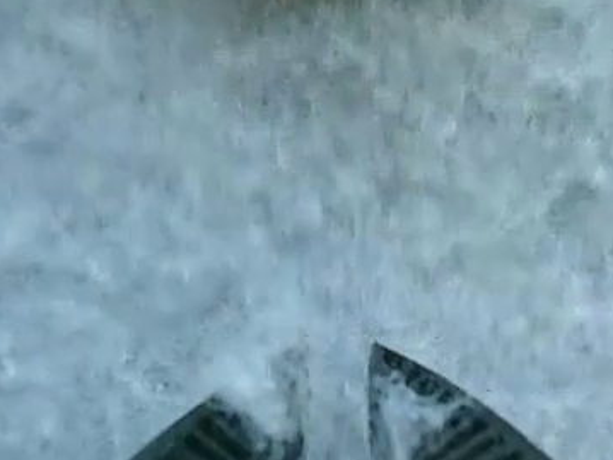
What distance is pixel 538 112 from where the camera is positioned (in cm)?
13.0

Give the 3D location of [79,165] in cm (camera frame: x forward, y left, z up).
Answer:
(14.1, 4.0, 1.1)

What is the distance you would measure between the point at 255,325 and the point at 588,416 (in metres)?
0.058

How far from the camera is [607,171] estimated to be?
0.128 meters

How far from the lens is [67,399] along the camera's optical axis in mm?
137

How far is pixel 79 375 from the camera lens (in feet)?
0.449

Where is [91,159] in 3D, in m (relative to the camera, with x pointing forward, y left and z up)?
(0.140, 0.038, 0.012)

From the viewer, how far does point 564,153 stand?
129 millimetres

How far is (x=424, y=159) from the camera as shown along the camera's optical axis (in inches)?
5.21

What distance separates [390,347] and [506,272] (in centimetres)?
2.3

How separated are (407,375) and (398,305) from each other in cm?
2.0

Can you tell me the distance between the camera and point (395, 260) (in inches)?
5.16

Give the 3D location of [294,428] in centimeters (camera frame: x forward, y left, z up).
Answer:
(11.8, 0.2, -3.1)

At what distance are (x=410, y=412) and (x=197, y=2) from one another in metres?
0.082

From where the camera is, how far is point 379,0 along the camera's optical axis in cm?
13.6

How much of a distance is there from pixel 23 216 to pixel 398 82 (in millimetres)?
71

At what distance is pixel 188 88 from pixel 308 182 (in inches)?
1.08

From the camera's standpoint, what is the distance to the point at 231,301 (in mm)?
134
